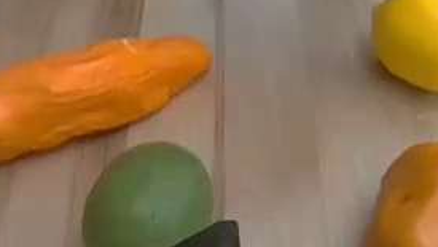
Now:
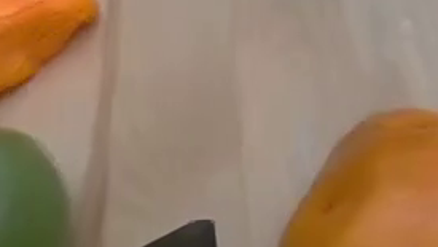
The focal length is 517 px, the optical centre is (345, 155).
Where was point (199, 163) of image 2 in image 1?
[290, 179]
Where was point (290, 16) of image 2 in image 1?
[350, 81]
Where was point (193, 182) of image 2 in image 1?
[286, 192]
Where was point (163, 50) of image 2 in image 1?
[259, 96]
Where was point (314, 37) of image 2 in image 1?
[367, 98]
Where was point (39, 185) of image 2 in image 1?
[205, 181]
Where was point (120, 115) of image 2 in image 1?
[231, 140]
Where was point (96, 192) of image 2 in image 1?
[218, 192]
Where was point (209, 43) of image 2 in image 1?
[292, 95]
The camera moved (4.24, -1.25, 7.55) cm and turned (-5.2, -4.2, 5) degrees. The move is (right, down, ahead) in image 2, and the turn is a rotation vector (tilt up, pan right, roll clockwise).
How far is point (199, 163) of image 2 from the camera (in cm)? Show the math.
Same point in image 1: (290, 179)
Lens distortion: small
With the camera's turn undone = (290, 179) rotated by (5.2, 4.2, -5) degrees = (328, 135)
Parallax in x = 328 - 199 = 129 px
Pixels from centre = 328 - 345 = -17 px
Depth = (focal length · move right - pixels from centre · move ahead) / parallax = (517 · 4.24 - (-17) · 7.55) / 129 = (2192.08 - (-128.35)) / 129 = 2320.43 / 129 = 18.0 cm
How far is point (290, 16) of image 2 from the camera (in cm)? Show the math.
Same point in image 1: (350, 81)
Lens distortion: small
With the camera's turn undone = (350, 81) rotated by (5.2, 4.2, -5) degrees = (380, 30)
Parallax in x = 380 - 290 = 90 px
Pixels from centre = 380 - 345 = 35 px
Depth = (focal length · move right - pixels from centre · move ahead) / parallax = (517 · 4.24 - 35 · 7.55) / 90 = (2192.08 - 264.25) / 90 = 1927.83 / 90 = 21.4 cm
